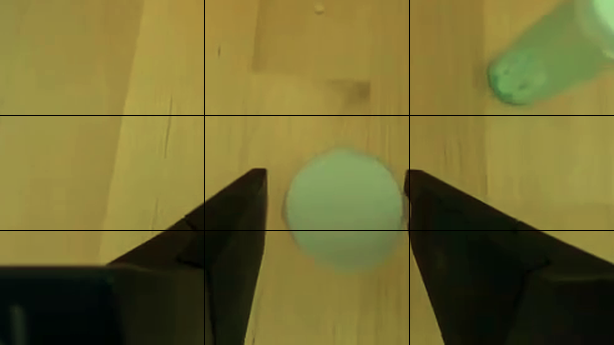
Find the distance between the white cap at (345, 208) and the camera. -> About 9.8 centimetres
